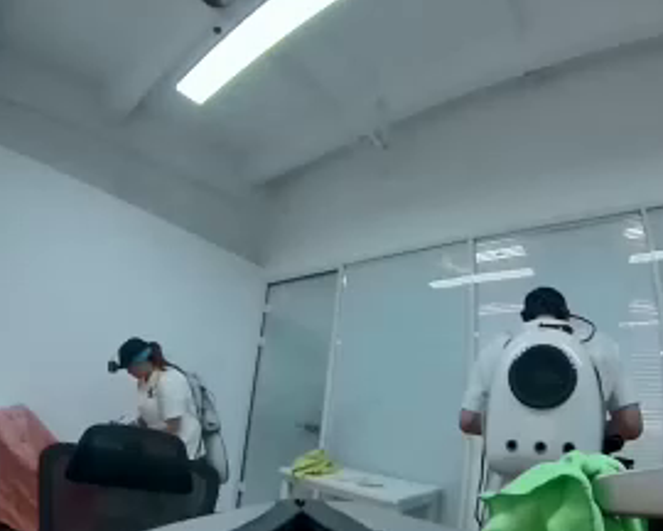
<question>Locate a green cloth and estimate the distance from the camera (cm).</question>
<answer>[563, 507], 17 cm</answer>
